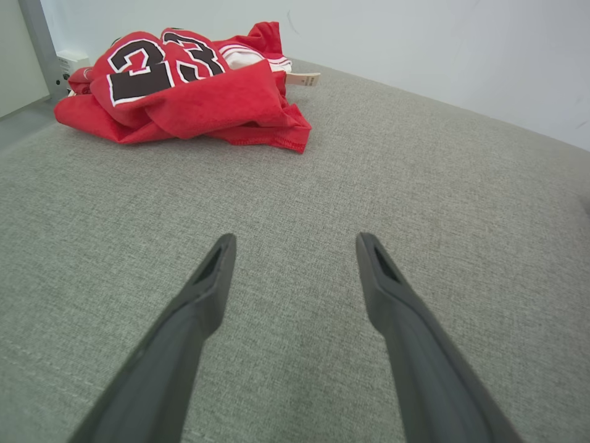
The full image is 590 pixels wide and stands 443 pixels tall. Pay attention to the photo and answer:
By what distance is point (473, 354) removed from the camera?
0.15m

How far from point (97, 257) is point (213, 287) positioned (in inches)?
4.58

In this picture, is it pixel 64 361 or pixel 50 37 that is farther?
pixel 50 37

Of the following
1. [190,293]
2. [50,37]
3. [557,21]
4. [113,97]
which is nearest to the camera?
[190,293]

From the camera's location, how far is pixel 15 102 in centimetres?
60.9

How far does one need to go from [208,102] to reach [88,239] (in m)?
0.11

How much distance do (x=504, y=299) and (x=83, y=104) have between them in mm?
303

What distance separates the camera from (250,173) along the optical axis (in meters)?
0.21

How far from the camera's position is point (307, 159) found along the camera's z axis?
8.90 inches

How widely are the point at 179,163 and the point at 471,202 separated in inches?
8.21

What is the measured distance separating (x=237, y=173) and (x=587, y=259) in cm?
24.2

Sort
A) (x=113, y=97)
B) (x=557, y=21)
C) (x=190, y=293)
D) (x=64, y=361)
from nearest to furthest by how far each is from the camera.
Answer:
(x=190, y=293) → (x=64, y=361) → (x=113, y=97) → (x=557, y=21)

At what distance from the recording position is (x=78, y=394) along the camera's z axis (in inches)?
5.06

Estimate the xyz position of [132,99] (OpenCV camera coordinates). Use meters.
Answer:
(-0.107, -0.081, 0.193)

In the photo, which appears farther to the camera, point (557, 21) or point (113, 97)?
point (557, 21)

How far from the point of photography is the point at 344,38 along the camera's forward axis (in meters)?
0.54

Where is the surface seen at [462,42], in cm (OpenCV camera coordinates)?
(28.0, -30.0, 49.1)

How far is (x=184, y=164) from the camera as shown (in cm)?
20.8

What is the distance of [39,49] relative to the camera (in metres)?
0.62

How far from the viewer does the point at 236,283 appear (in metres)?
0.16

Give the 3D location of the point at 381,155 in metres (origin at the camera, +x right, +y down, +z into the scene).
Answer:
(0.068, -0.053, 0.242)

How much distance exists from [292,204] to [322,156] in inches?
2.24

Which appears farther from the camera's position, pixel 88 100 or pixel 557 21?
pixel 557 21
